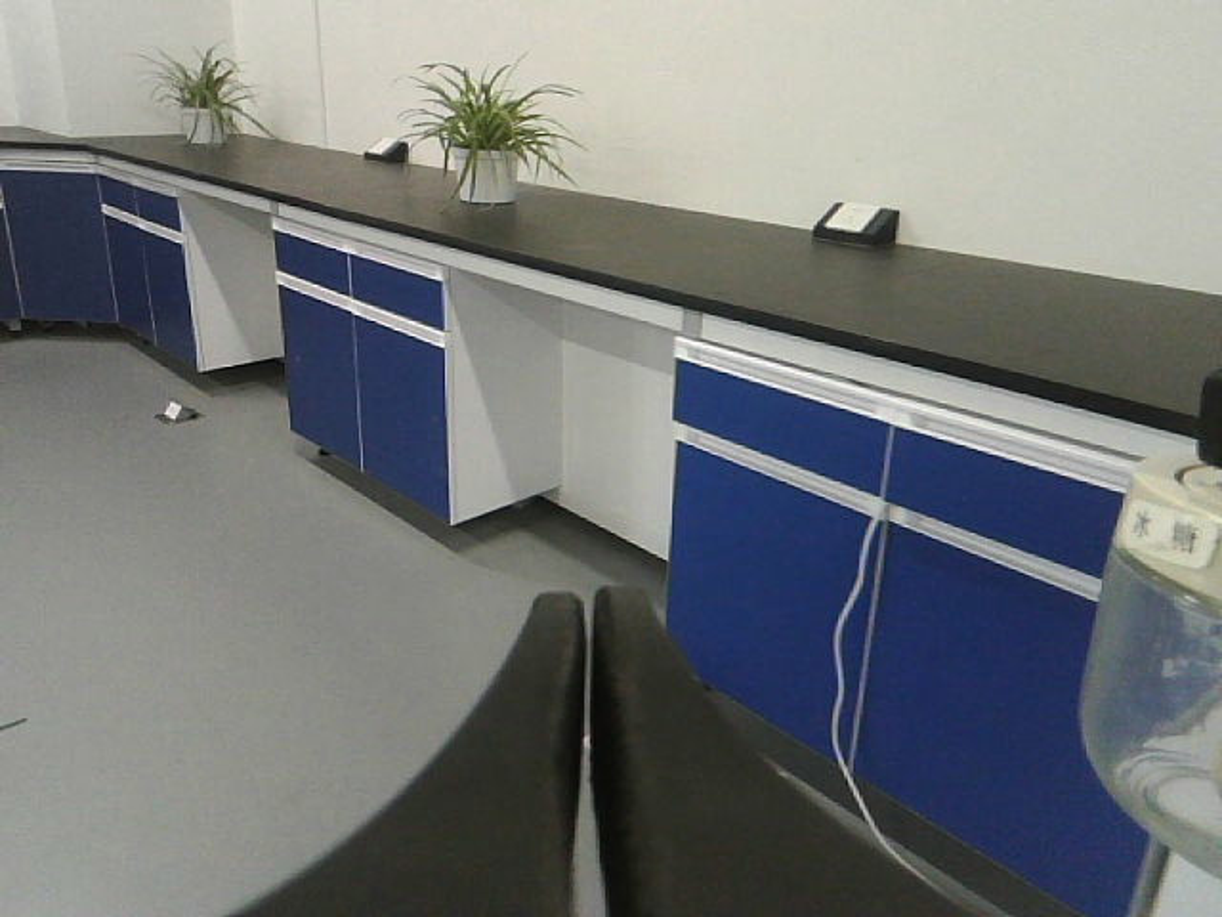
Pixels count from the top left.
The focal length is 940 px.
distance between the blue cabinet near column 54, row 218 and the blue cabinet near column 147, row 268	52.3 cm
